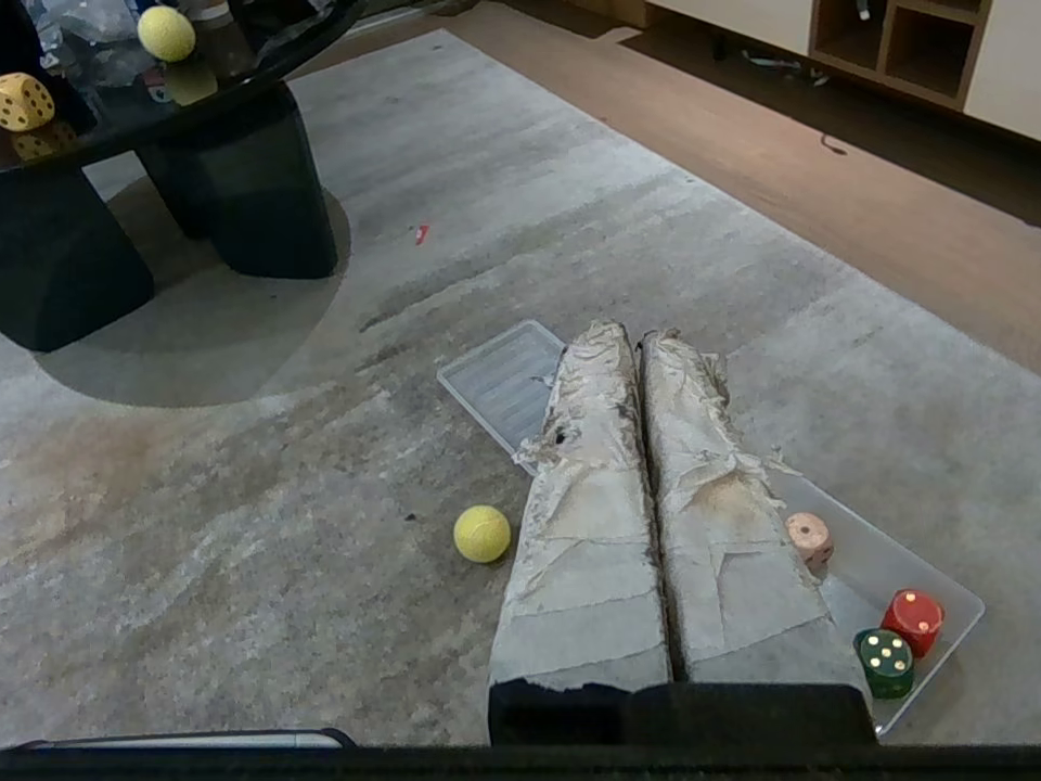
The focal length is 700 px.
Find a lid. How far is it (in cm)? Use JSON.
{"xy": [505, 380], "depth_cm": 104.7}
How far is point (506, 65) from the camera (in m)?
1.916
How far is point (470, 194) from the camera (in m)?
1.449
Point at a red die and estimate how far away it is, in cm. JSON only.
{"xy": [911, 619], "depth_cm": 67.5}
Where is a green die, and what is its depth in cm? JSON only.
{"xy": [885, 661], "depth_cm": 64.9}
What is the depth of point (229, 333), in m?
1.213
